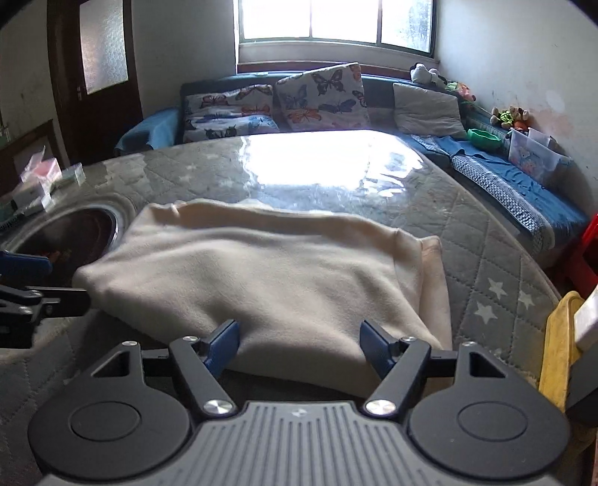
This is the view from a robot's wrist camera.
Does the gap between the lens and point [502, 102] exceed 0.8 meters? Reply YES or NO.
YES
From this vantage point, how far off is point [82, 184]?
It's about 0.40 meters away.
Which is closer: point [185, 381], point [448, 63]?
Should be point [185, 381].
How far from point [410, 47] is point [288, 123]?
That's roughly 1.87 meters.
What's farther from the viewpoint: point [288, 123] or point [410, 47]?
Point [410, 47] is more distant.
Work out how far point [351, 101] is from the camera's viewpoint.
1.65 meters, roughly.
